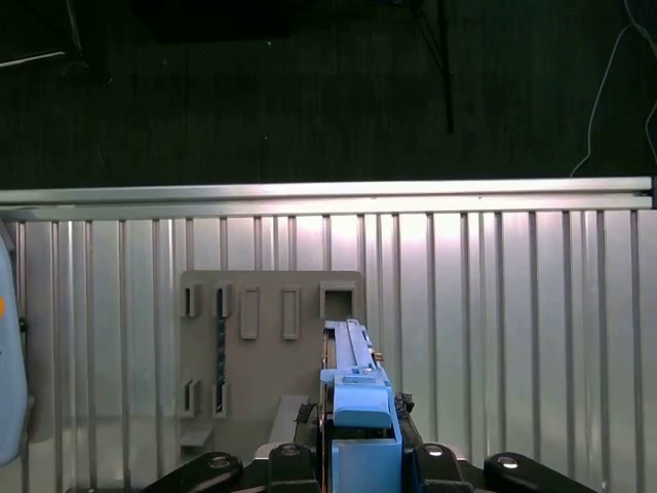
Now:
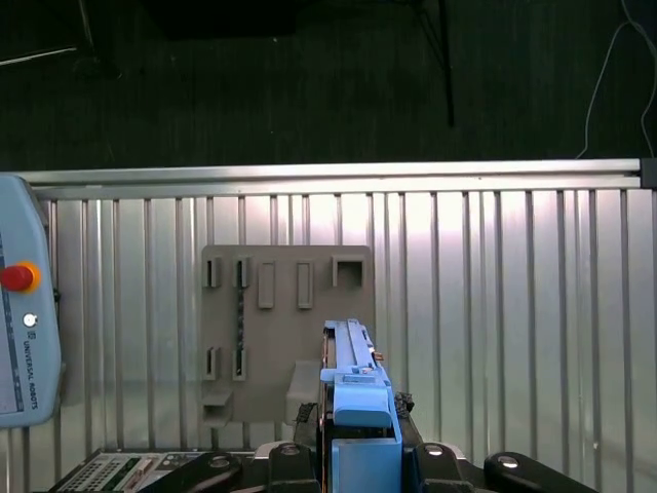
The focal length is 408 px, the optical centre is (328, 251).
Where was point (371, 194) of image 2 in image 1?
[362, 215]
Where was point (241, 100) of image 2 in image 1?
[234, 105]
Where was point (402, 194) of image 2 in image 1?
[396, 215]
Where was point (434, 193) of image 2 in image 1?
[431, 214]
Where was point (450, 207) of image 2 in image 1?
[447, 228]
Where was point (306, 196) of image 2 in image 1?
[292, 218]
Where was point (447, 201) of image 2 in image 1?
[444, 222]
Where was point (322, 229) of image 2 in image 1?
[310, 253]
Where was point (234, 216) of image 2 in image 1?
[215, 239]
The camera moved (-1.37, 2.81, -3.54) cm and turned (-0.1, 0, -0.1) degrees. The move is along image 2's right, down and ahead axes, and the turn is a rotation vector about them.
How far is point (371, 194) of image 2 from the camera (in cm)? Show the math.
Same point in image 1: (362, 215)
Lens distortion: small
With the camera's turn undone = (362, 215) rotated by (0.1, 0, 0.1) degrees = (362, 214)
Disparity in y = 214 - 194 = 20 px
Pixels from centre = 214 - 251 = -37 px
Depth = (focal length * move down - pixels from centre * move ahead) / disparity = (408 * 2.81 - (-37) * (-3.54)) / 20 = (1146.48 - 130.98) / 20 = 1015.5 / 20 = 50.8 cm
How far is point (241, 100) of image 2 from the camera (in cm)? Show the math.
Same point in image 1: (234, 105)
Lens distortion: small
With the camera's turn undone = (234, 105) rotated by (0.1, 0, 0.1) degrees = (234, 104)
Disparity in x = 234 - 241 = -7 px, too small to triangulate
Depth by eye: about 132.8 cm
